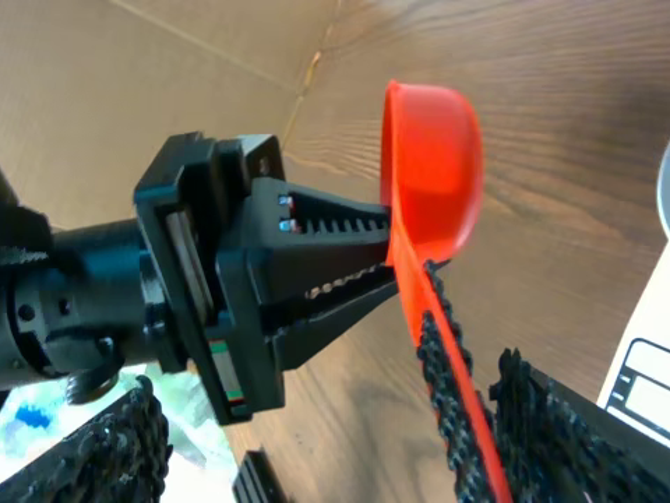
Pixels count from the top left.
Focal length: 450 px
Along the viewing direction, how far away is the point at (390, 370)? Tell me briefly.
From the lens, the point at (390, 370) is about 0.435 metres away.
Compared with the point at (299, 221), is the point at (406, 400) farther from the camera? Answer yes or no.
yes
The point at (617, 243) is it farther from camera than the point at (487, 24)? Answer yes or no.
no
